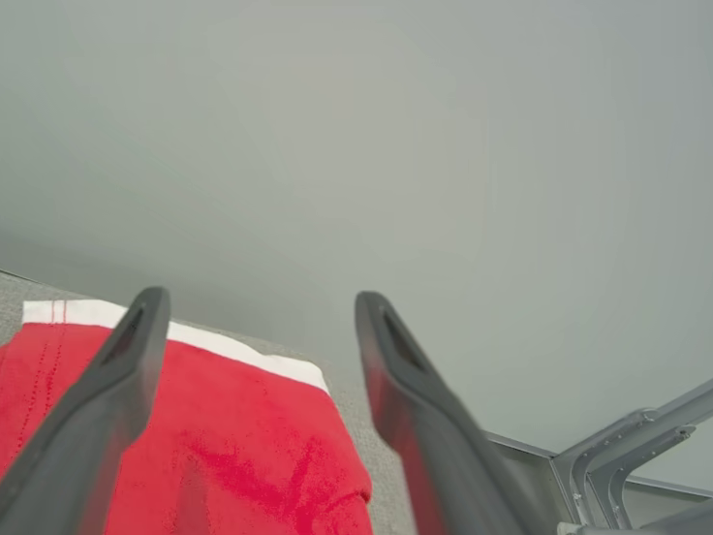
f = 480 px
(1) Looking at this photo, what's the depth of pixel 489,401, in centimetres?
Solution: That's 80.0 centimetres.
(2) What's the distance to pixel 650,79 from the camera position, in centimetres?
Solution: Pixel 650,79 sits about 45.1 centimetres away.
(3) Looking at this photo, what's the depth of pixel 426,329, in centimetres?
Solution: 64.5 centimetres, roughly.
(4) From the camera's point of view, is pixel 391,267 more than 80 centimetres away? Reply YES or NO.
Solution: NO.
